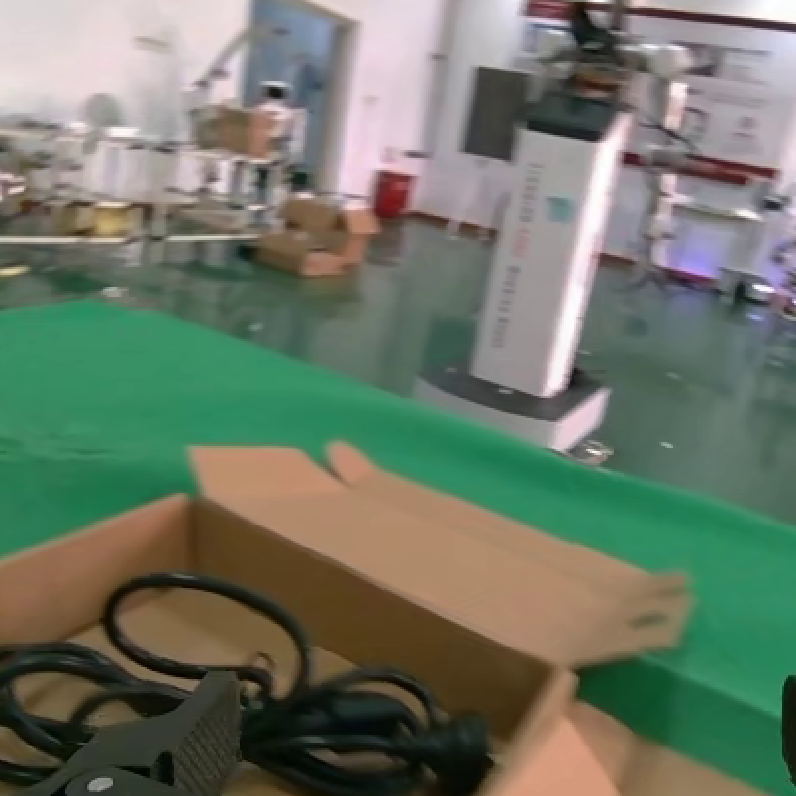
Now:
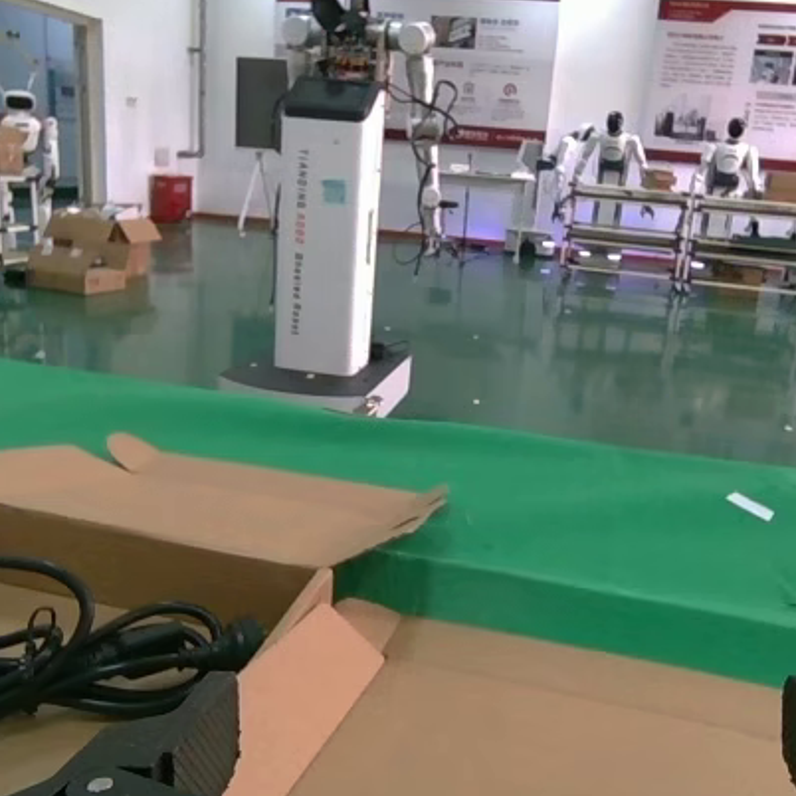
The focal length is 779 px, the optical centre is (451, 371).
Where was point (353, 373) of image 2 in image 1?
[548, 395]
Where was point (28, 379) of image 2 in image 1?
[254, 363]
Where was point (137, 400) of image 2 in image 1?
[356, 406]
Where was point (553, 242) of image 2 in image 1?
[770, 288]
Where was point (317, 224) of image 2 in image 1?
[538, 241]
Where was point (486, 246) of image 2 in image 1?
[694, 282]
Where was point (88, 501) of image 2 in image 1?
[308, 521]
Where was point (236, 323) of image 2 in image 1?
[434, 323]
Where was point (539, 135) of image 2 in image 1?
[771, 173]
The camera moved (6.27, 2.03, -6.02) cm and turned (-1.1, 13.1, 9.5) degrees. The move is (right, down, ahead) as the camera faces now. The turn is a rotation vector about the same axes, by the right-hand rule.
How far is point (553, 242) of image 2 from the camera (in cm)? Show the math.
In image 1: (770, 288)
Lens distortion: small
With the camera's turn undone = (770, 288) rotated by (1.1, -13.1, -9.5) degrees = (560, 244)
Shift in x = 560 - 553 = 7 px, too small to triangulate
Depth by eye ~ 633.1 cm
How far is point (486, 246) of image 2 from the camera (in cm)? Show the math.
In image 1: (694, 282)
Lens distortion: small
With the camera's turn undone = (694, 282) rotated by (1.1, -13.1, -9.5) degrees = (491, 248)
Shift in x = 491 - 486 = 5 px, too small to triangulate
Depth by eye ~ 655.8 cm
